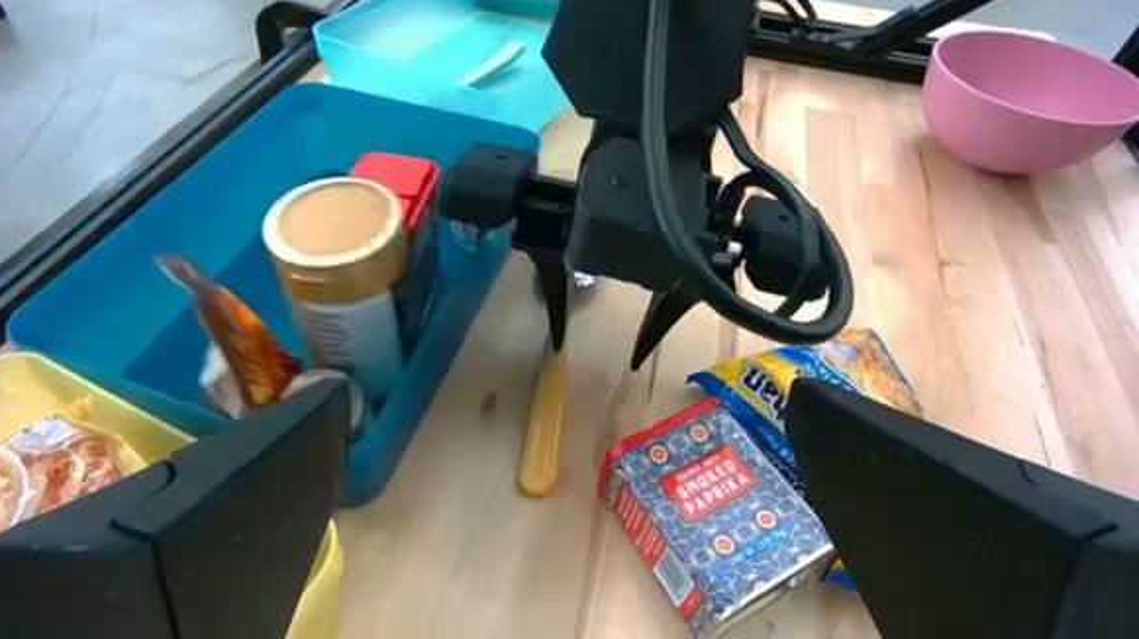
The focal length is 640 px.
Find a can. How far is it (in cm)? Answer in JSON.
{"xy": [336, 236], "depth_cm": 27.3}
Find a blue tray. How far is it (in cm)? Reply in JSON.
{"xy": [108, 318], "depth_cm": 34.2}
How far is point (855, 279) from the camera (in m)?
0.425
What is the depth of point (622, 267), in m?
0.240
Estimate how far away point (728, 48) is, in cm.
19.2
